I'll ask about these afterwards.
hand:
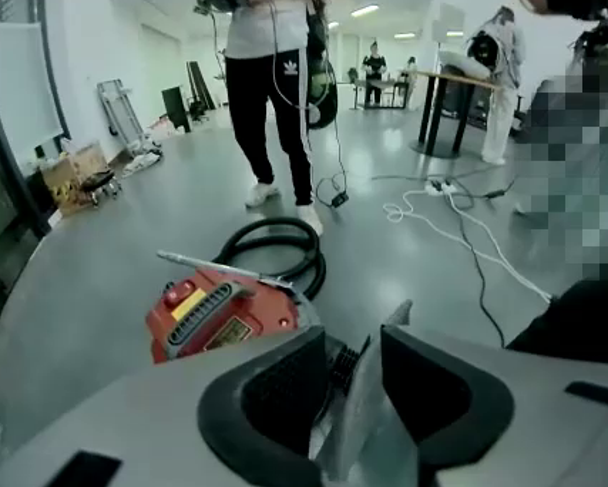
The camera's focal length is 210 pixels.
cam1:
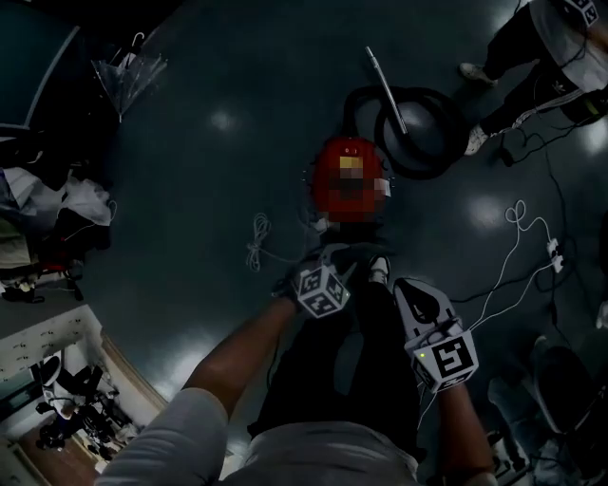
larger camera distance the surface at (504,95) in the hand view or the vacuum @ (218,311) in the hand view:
surface at (504,95) in the hand view
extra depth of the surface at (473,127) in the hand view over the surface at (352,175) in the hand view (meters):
1.072
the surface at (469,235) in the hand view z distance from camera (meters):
0.922
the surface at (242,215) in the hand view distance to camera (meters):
1.280
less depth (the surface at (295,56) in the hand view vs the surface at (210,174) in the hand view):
surface at (295,56) in the hand view
